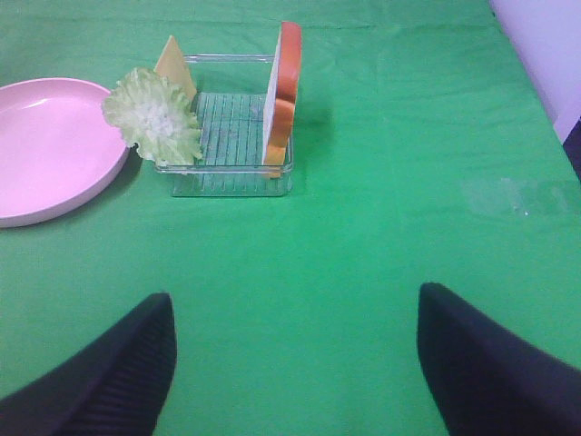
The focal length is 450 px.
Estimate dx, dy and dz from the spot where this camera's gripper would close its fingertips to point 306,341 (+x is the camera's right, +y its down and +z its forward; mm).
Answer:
(12, 81, 241)

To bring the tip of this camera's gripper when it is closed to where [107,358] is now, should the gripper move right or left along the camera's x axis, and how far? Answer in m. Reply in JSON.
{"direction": "left", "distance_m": 0.034}

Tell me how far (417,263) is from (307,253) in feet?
0.326

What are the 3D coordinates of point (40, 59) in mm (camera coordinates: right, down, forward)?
(-335, -189, 612)

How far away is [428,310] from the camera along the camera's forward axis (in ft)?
0.366

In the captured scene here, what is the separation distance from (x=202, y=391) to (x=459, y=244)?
259 millimetres

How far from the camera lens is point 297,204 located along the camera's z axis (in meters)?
0.454

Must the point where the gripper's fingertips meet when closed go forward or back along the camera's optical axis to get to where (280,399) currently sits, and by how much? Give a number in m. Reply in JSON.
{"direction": "forward", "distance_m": 0.213}

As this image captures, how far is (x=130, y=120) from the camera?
42.4 cm

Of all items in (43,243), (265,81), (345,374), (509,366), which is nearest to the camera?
(509,366)

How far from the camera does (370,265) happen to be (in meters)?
0.408

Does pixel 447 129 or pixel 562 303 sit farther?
pixel 447 129

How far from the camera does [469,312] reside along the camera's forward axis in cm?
9.9

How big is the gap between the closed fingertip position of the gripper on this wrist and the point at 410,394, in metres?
0.258

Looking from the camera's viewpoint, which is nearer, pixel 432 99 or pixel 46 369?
pixel 46 369

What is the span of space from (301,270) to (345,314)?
0.055 metres

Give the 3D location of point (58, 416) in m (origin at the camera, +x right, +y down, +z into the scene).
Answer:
(-0.033, 0.031, 0.066)

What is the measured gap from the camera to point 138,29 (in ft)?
2.194

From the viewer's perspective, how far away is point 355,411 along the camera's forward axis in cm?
32.8

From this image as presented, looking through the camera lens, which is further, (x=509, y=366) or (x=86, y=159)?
(x=86, y=159)

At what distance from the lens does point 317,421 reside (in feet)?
1.062

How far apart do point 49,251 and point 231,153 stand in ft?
0.656

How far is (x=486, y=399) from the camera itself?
86 mm

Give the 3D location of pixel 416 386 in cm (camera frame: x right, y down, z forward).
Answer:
(9.3, 13.8, 34.0)

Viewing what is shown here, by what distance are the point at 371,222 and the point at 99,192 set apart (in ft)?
0.881

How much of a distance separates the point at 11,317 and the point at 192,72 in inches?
14.23

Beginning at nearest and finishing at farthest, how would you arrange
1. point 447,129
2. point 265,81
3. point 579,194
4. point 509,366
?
point 509,366 < point 579,194 < point 447,129 < point 265,81
